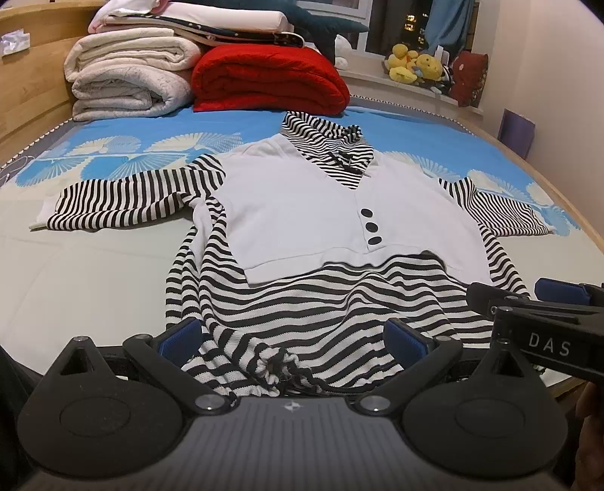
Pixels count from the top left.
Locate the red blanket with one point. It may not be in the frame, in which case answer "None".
(268, 79)

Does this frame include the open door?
No.

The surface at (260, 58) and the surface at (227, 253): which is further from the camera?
The surface at (260, 58).

